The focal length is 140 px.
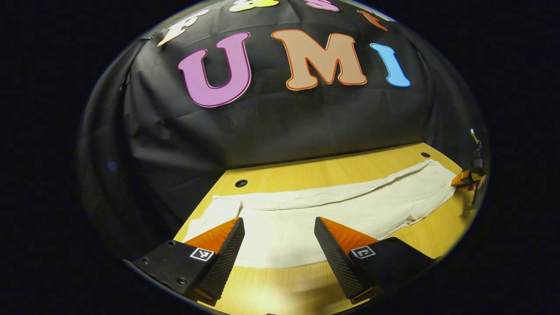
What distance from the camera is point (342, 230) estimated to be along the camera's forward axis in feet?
0.345

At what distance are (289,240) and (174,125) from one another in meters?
0.621

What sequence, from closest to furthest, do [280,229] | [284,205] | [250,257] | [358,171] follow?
[250,257] < [280,229] < [284,205] < [358,171]

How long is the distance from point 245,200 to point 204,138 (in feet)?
1.077

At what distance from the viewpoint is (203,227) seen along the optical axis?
316 mm

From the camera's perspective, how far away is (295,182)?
1.574 feet

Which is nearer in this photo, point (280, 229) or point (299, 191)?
point (280, 229)

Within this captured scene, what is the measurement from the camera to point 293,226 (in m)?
0.294

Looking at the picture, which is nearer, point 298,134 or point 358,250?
point 358,250

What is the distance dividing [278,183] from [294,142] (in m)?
0.191

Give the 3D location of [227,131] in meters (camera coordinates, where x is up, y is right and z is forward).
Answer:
(0.129, -0.201, 0.499)

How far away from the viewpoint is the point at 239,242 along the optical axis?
112mm

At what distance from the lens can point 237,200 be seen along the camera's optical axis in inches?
16.84

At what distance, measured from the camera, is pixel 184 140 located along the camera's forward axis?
0.500 m

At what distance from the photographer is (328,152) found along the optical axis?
1.890 feet

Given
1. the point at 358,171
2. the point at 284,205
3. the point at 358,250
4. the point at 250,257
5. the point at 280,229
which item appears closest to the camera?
the point at 358,250

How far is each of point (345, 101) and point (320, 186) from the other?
14.47 inches

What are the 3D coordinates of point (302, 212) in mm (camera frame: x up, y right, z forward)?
(-150, 56, 335)

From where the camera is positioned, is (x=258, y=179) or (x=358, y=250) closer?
(x=358, y=250)

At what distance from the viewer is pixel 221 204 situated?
0.423 metres

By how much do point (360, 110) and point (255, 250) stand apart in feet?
2.043

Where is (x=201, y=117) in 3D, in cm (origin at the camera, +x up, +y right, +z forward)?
(18.7, -30.4, 45.7)

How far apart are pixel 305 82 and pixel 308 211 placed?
1.501 feet
